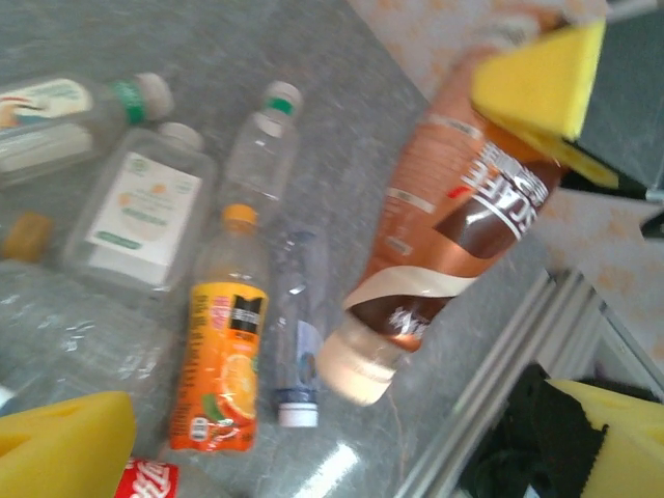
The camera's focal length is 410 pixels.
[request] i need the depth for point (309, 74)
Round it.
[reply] 54 cm
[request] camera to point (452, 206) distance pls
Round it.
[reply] 15 cm
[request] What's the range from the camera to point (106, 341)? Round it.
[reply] 28 cm
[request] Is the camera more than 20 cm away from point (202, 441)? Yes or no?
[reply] yes
